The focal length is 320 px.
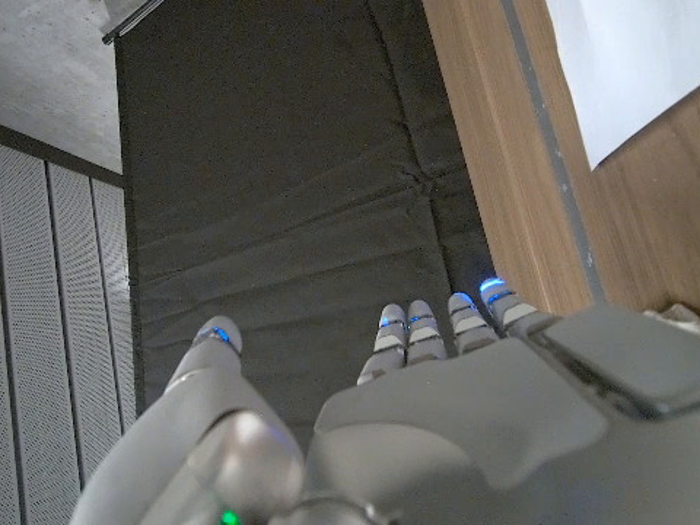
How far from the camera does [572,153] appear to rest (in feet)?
0.747

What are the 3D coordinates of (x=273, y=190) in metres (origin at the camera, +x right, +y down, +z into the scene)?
(-0.178, -0.151, 0.743)

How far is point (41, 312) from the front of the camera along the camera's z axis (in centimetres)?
123.0

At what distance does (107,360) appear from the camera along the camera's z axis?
1.416 metres

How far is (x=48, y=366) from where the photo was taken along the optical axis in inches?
47.37

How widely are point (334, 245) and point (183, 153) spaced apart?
0.495m

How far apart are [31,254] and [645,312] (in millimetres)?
1796

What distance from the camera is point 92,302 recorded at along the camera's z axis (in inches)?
56.08

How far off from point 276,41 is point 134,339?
0.762 metres

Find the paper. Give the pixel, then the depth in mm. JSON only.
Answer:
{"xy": [670, 66], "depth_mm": 134}

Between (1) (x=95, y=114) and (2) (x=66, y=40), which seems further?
(1) (x=95, y=114)

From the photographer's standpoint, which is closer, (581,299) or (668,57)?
(668,57)

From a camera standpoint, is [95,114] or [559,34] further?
[95,114]

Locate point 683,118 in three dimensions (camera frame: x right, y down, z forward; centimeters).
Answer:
(13.7, -5.4, 14.2)

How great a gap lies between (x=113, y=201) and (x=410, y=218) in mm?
1723

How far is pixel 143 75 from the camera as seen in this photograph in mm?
928

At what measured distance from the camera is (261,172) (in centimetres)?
75.9

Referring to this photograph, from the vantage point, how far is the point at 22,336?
45.28 inches
